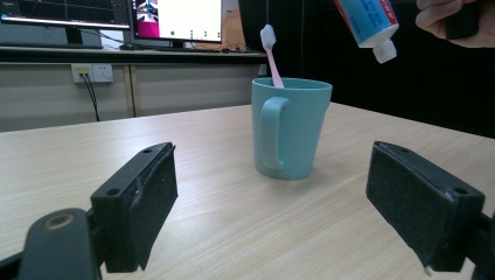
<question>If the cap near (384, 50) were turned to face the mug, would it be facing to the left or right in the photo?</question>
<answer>left</answer>
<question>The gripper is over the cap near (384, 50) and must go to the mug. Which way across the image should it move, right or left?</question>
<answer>left</answer>
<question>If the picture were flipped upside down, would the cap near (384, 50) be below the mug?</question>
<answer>yes</answer>
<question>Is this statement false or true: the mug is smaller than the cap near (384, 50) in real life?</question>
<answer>false</answer>
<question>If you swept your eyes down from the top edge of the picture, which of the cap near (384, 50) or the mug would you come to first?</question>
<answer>the cap</answer>
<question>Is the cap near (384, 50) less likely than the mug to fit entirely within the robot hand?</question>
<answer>no</answer>
